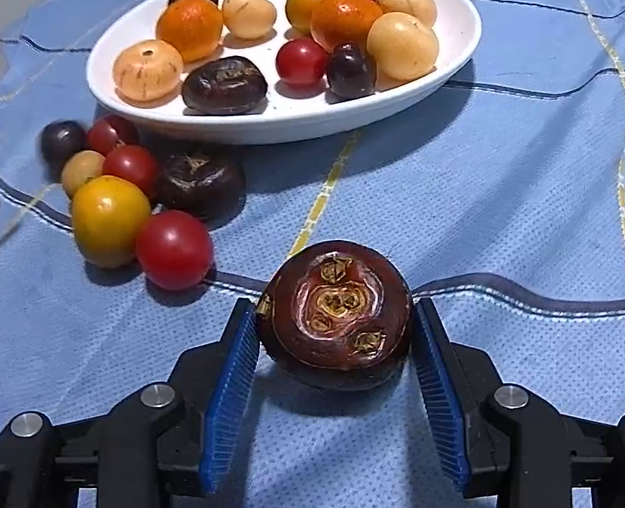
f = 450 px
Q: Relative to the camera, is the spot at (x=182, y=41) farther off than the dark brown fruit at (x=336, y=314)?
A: Yep.
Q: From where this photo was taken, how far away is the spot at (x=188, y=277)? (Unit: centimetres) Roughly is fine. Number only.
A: 17
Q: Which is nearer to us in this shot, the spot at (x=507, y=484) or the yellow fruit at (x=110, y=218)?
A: spot at (x=507, y=484)
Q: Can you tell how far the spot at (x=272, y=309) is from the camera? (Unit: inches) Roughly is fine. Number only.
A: 5
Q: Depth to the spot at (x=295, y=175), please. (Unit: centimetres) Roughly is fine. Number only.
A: 21
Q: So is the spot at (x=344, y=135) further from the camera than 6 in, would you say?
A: Yep.
